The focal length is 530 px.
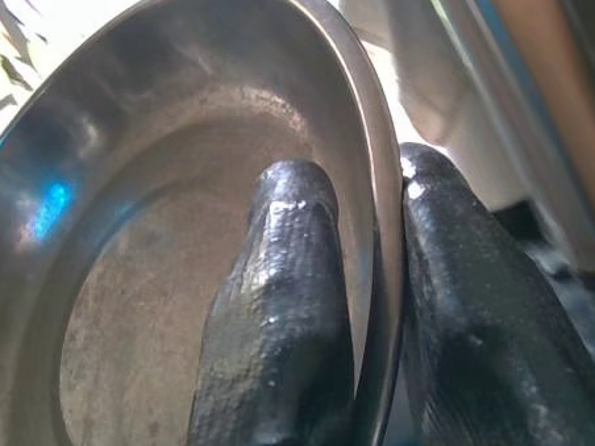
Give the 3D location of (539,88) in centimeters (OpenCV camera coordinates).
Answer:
(12.6, -7.1, 26.7)

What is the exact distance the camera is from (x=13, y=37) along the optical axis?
0.543 m

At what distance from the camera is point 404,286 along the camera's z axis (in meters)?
0.074

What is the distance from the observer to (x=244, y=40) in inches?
5.74

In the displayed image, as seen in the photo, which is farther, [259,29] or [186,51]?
[186,51]

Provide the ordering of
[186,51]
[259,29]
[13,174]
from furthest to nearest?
[13,174] → [186,51] → [259,29]

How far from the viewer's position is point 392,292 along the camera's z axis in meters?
0.074

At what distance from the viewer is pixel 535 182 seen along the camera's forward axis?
0.293 m

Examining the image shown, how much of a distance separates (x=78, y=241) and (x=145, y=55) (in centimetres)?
7.7

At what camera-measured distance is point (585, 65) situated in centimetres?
25.5

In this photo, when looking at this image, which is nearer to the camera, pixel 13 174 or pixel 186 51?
pixel 186 51

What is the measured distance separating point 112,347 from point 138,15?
0.355 feet

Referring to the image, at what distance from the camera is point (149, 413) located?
0.157 m

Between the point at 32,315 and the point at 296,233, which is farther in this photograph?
the point at 32,315

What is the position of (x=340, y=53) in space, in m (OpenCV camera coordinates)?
(0.008, -0.034, 0.101)

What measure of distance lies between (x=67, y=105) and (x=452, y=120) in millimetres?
263

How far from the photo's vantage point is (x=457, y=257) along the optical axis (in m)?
0.065

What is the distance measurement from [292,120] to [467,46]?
0.185 meters

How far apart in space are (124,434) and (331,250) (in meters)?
0.122

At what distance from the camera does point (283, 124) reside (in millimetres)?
150

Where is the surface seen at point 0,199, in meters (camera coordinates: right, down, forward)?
(-0.112, -0.009, 0.195)

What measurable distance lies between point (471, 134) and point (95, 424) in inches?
11.66

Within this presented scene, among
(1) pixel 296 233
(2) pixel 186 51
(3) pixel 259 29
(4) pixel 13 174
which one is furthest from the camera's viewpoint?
(4) pixel 13 174
